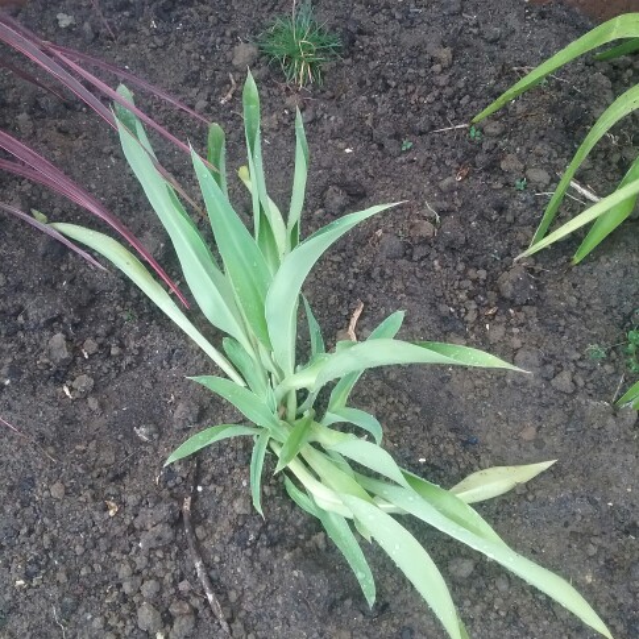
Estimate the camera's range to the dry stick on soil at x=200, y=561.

About 41.3 inches from the camera.

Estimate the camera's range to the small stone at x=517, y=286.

About 47.2 inches from the camera.

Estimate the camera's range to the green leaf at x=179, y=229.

About 39.8 inches from the camera.

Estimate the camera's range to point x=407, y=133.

About 51.0 inches from the camera.

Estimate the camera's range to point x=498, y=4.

About 53.9 inches from the camera.

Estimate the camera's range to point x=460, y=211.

About 49.2 inches from the camera.

